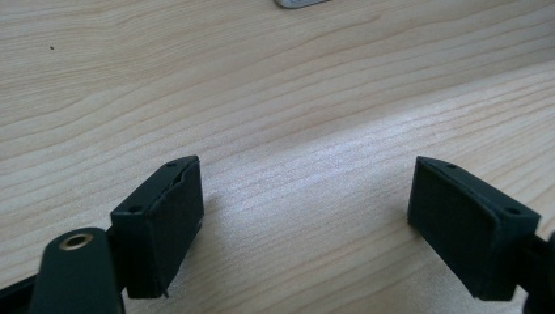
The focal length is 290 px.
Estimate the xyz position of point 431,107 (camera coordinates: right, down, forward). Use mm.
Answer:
(69, -22, 128)

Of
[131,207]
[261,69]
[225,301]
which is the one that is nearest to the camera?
[131,207]

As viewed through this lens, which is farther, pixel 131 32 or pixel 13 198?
pixel 131 32

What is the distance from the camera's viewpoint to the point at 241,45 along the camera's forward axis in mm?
148

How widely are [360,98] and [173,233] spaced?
0.324ft

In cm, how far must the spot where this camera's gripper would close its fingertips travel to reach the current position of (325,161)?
1.1

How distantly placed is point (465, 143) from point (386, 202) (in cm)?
4.6

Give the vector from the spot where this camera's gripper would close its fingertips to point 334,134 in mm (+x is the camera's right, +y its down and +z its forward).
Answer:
(15, -17, 8)

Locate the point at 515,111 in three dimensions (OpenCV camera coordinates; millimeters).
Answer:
(107, -20, 127)

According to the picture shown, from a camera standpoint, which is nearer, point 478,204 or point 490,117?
point 478,204

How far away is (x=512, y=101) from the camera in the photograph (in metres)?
0.129

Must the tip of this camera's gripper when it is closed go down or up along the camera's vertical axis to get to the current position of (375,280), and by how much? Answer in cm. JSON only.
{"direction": "down", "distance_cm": 3.4}

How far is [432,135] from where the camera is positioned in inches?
4.76

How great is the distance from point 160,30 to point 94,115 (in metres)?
0.060

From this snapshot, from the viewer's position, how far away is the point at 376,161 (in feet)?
0.377

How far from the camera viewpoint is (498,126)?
123 millimetres

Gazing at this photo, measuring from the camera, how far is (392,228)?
0.102m

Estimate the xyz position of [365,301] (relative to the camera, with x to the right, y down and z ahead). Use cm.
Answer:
(2.8, 4.6, 9.1)

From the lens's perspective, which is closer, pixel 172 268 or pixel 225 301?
pixel 172 268

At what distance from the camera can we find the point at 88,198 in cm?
10.8

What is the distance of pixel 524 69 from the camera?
13.9cm

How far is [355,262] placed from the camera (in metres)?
0.097

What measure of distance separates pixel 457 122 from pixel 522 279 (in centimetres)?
7.8

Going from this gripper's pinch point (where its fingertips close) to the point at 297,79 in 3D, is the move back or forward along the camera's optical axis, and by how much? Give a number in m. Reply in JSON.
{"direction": "forward", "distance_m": 0.023}

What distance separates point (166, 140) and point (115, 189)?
2.7cm

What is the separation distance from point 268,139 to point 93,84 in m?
0.090

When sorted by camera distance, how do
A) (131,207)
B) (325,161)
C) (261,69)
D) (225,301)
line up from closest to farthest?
1. (131,207)
2. (225,301)
3. (325,161)
4. (261,69)
